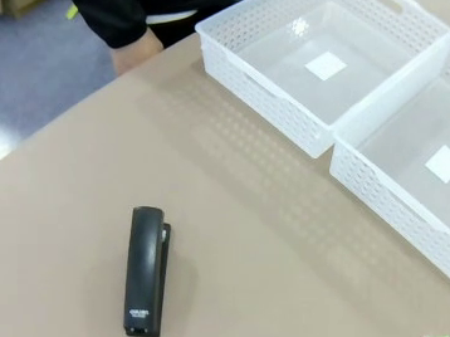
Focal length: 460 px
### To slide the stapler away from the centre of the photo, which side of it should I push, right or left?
right

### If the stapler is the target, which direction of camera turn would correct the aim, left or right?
left

